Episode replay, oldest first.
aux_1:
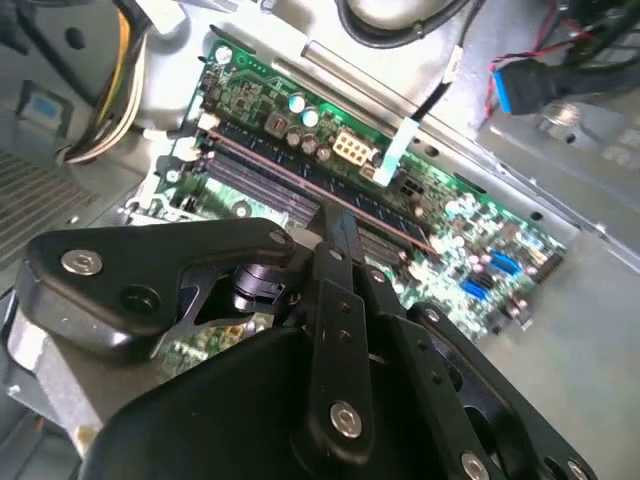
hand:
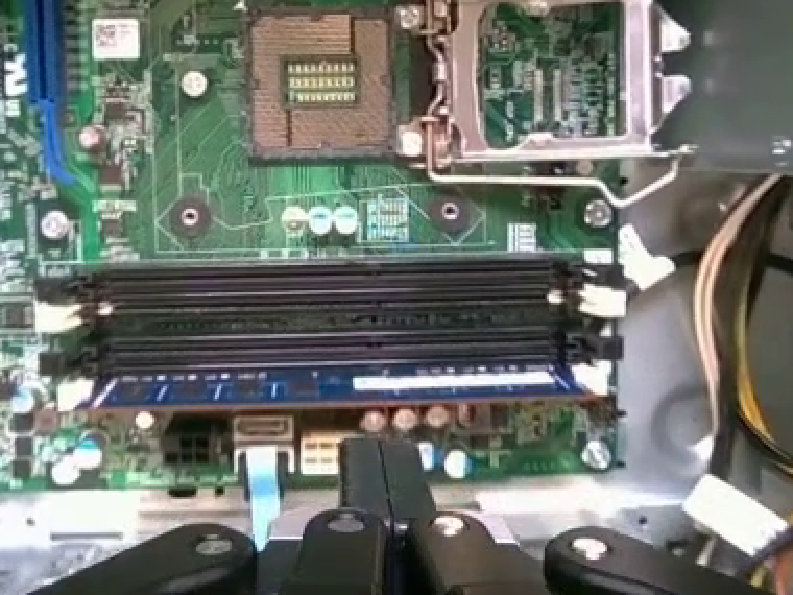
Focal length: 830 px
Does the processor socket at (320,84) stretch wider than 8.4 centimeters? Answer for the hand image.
nope
